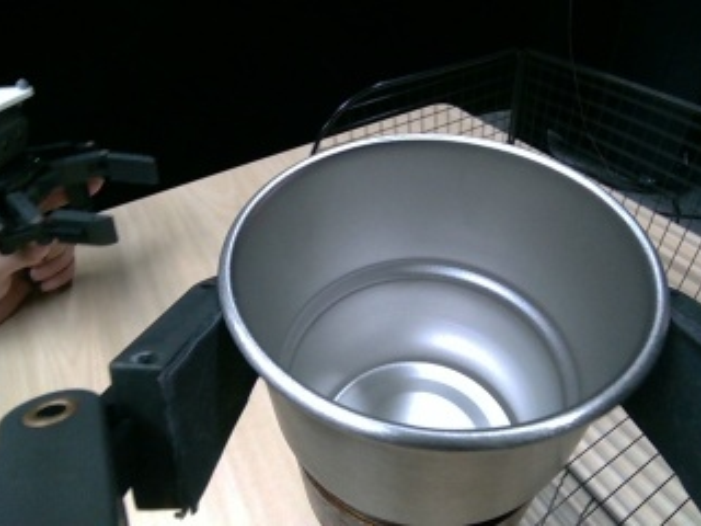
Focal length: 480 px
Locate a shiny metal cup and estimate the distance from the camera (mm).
(434, 329), 135 mm

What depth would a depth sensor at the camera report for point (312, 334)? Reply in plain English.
It's 120 mm away.

